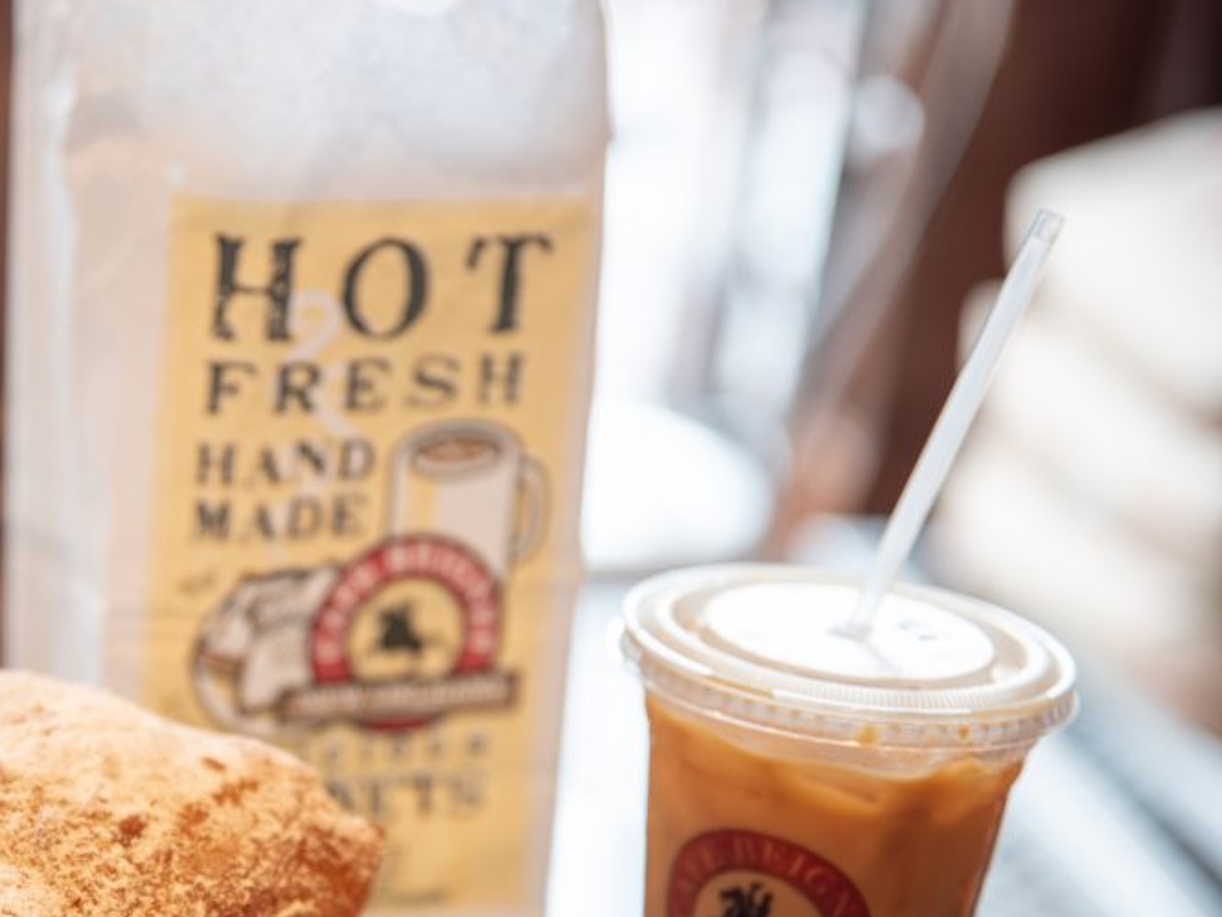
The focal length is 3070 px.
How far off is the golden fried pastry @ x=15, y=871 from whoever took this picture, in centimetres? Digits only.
56.5
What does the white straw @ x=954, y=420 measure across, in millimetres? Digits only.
6
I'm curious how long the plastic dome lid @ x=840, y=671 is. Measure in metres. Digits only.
0.092
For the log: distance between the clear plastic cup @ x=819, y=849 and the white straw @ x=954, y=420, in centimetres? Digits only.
9.0
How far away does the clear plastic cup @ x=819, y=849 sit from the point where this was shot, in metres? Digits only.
0.616
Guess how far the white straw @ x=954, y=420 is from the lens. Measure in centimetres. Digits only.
61.5
